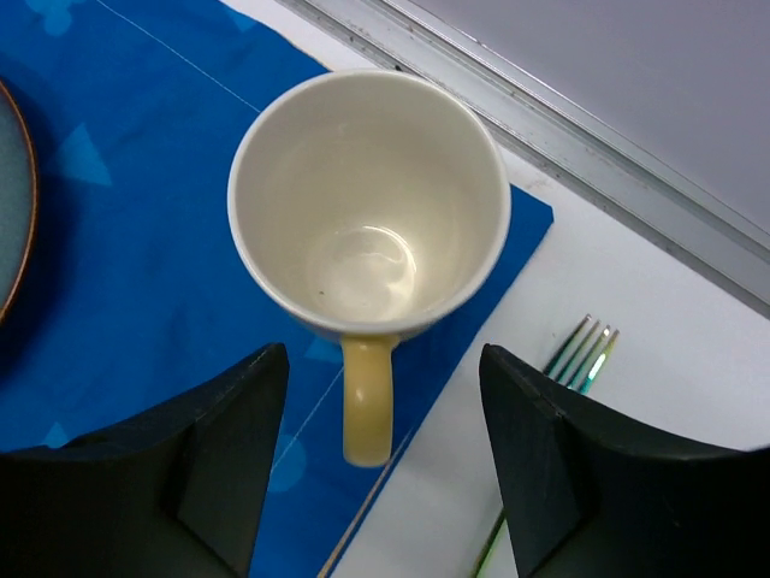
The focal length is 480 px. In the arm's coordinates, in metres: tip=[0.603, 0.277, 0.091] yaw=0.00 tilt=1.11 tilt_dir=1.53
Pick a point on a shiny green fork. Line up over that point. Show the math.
Shiny green fork: pixel (582, 353)
Going straight down, the gripper lands at: (380, 353)
Gap right in the image: about 0.104 m
Gap up in the image: about 0.009 m
Image right, in the arm's axes = (cos(yaw), sin(yaw)) = (cos(0.00), sin(0.00)) = (1.000, 0.000)
Image up, in the arm's axes = (-sin(yaw), cos(yaw)) = (0.000, 1.000)
Move = gap right * image right + gap up * image up = 0.104 * (1.000, 0.000) + 0.009 * (0.000, 1.000) = (0.104, 0.009) m
Target = tip + move = (0.603, 0.277) + (0.104, 0.009) = (0.707, 0.286) m
Length of the move = sqrt(0.104^2 + 0.009^2) = 0.104 m
Lined up before moving (within 0.02 m)? 0.104 >= 0.02, so no
